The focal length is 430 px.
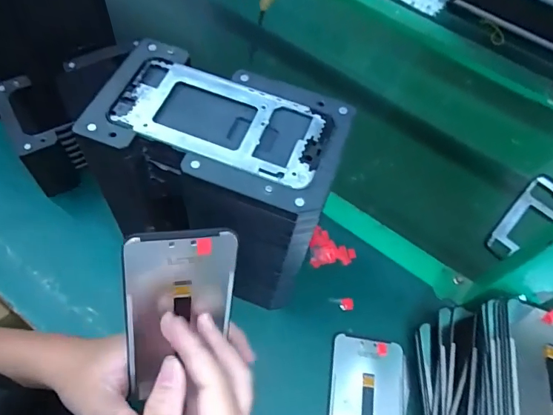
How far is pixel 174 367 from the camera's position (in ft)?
0.849

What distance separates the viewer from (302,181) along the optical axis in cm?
30.7

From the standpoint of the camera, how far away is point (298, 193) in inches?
11.79

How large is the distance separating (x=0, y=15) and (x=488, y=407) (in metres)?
0.617

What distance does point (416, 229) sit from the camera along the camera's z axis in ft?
1.821

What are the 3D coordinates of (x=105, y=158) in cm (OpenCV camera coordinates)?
(-14.0, -3.9, 34.9)

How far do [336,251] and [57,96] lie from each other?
0.401 m

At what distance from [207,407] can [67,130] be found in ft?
1.185

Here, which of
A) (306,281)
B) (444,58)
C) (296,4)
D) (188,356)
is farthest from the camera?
(296,4)

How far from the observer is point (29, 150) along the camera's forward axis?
0.454 m

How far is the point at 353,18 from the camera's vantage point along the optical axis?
831mm

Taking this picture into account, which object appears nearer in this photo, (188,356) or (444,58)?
(188,356)

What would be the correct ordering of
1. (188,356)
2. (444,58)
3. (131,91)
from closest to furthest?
(188,356), (131,91), (444,58)

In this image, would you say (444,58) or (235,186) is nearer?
(235,186)

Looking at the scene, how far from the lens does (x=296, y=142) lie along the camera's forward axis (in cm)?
32.2

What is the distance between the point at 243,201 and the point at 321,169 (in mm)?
61

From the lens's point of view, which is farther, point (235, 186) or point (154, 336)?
point (154, 336)

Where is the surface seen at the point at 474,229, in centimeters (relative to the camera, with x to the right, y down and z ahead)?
(25.2, 2.9, 56.2)

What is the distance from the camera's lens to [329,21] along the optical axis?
85.5cm

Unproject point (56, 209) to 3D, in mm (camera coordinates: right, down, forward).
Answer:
(-276, 3, 527)

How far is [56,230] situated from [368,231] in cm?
38.6

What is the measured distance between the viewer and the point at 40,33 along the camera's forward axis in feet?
1.609

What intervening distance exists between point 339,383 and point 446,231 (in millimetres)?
244
